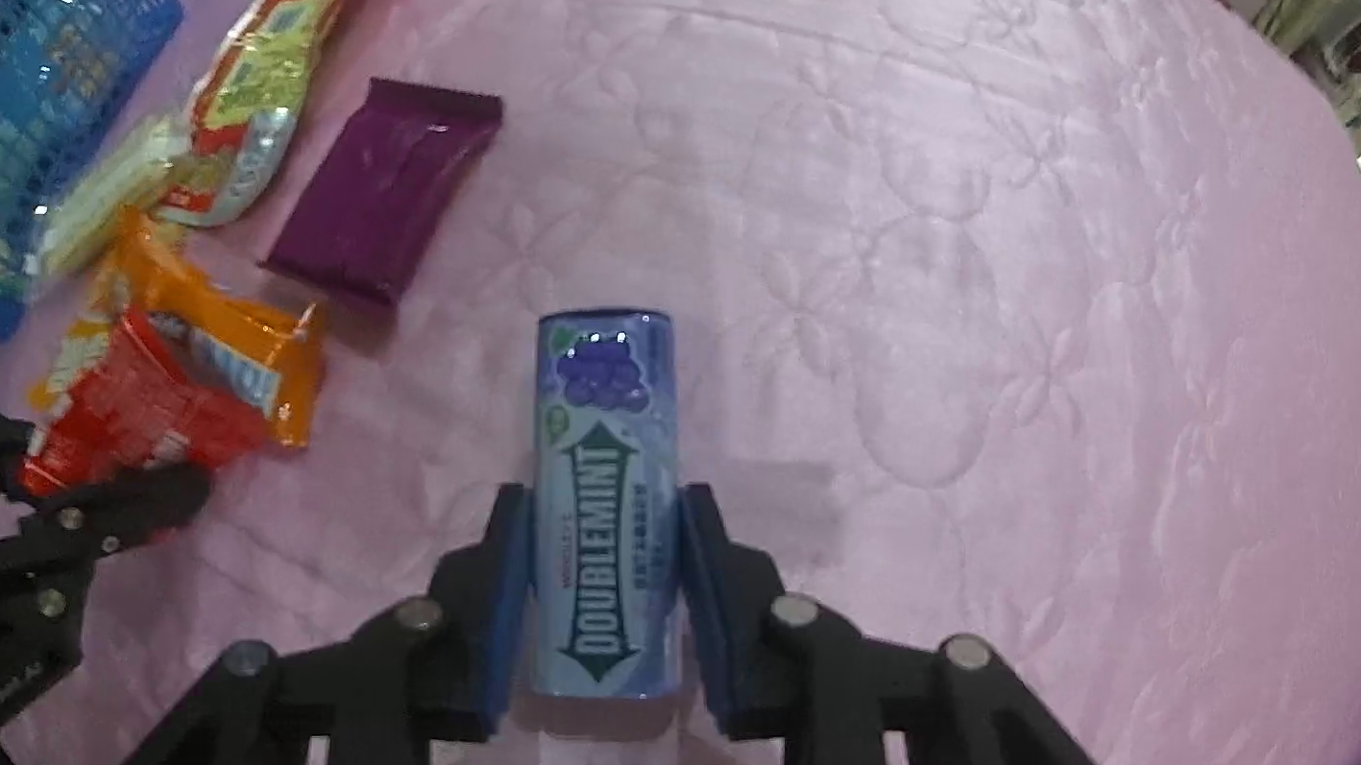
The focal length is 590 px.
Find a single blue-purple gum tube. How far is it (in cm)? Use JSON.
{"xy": [608, 514], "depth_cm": 10.6}
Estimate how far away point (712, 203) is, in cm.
14.7
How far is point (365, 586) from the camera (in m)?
0.125
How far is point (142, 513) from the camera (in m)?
0.104
